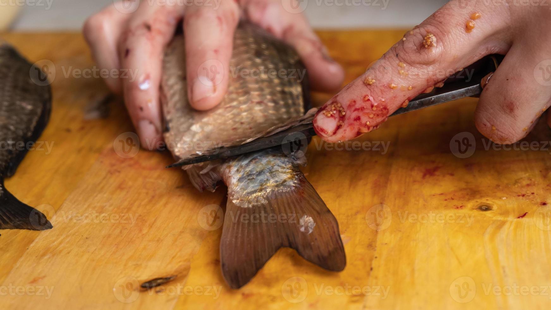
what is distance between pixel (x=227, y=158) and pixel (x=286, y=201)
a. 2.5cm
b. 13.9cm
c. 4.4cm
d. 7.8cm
c.
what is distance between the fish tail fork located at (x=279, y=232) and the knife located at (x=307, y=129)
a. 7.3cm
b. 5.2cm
b.
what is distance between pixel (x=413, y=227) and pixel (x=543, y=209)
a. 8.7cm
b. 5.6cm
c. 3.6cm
b.
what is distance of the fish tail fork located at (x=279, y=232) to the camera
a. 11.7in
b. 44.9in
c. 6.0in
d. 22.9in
a.
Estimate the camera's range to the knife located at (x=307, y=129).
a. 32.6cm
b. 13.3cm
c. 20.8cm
a.
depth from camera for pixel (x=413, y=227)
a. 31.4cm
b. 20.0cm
a.
